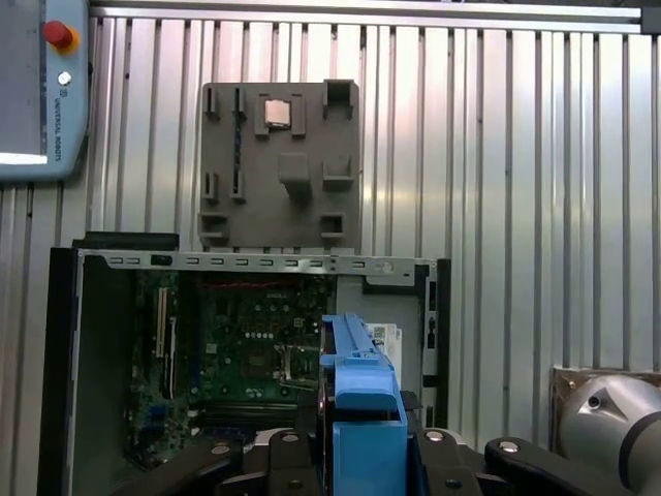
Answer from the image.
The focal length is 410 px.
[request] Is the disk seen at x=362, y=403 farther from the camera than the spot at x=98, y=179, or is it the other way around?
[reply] The spot at x=98, y=179 is the more distant one.
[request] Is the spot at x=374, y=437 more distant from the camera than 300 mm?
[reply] no
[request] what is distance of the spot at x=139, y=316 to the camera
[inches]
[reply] Somewhere near 20.3 in.
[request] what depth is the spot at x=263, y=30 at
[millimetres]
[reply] 557 mm from the camera.
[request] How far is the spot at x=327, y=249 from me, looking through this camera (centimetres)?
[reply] Depth: 53.6 cm.
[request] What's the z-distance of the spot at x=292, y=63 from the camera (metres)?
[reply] Approximately 0.555 m.
